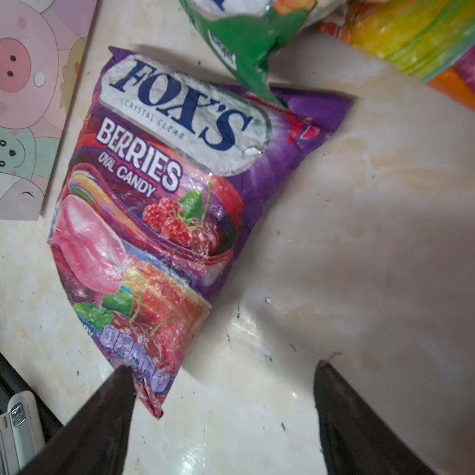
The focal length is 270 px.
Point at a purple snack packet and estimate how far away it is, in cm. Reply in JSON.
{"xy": [186, 151], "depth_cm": 10.8}
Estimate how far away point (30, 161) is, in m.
0.179
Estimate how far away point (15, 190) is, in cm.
17.7
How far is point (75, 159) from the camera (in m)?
0.135
